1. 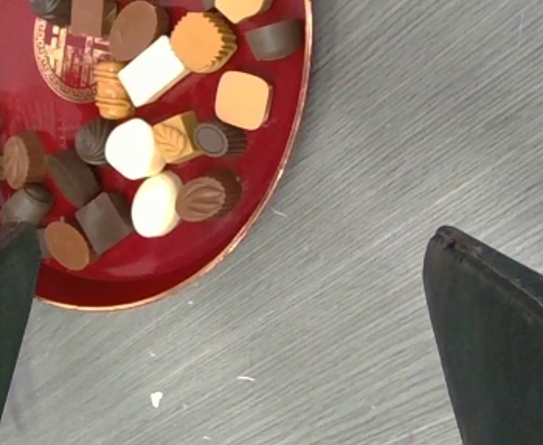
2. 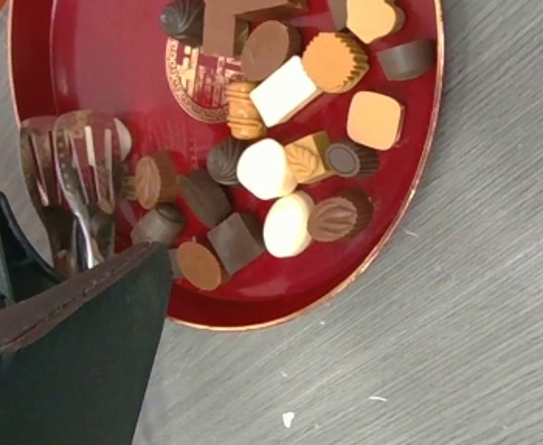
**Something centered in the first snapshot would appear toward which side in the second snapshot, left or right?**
right

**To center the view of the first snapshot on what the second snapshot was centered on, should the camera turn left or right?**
left

